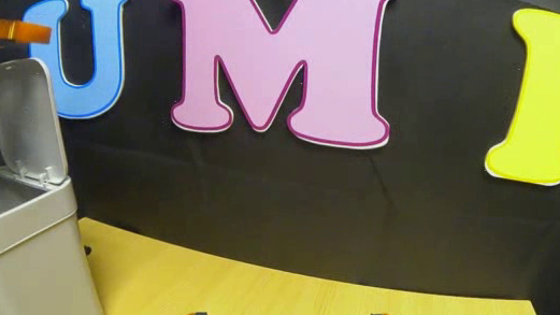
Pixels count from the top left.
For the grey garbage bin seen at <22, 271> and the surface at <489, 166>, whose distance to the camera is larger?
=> the surface at <489, 166>
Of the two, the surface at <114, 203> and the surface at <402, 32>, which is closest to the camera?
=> the surface at <402, 32>
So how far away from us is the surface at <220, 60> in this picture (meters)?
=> 0.500 meters
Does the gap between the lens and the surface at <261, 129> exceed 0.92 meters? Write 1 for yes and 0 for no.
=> 0
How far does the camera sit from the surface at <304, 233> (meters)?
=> 0.589 meters
